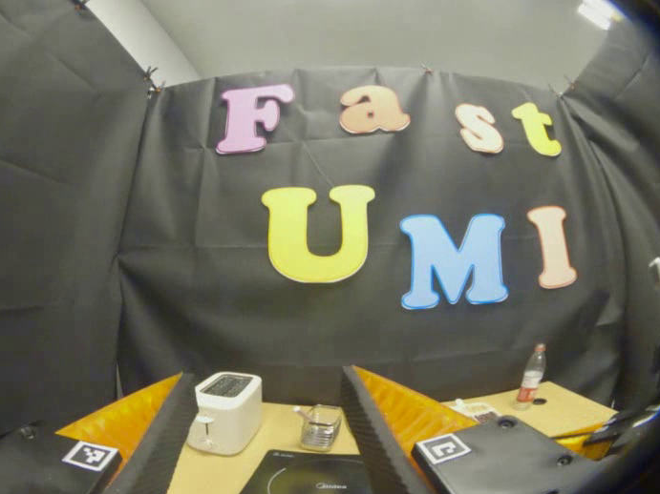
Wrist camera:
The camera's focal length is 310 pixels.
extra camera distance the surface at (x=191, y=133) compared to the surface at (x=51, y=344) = 21.0 in.
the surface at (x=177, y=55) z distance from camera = 77.3 in.
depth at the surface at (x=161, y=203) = 37.8 in.
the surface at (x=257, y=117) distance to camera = 42.6 in.
